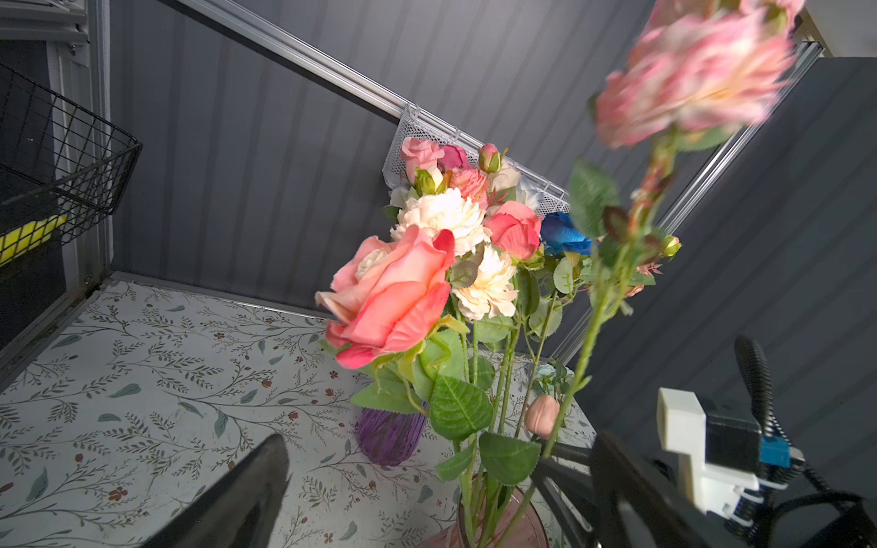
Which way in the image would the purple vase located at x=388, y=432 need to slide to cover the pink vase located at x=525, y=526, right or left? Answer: right
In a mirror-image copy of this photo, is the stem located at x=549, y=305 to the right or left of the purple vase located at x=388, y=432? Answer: left
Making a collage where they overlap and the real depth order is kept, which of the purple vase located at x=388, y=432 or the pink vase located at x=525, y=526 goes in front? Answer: the pink vase
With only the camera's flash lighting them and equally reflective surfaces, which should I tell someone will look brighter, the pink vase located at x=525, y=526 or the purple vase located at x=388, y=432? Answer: the pink vase
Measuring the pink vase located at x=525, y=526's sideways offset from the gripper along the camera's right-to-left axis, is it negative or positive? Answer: negative
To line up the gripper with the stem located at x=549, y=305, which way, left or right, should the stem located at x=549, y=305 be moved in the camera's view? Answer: left
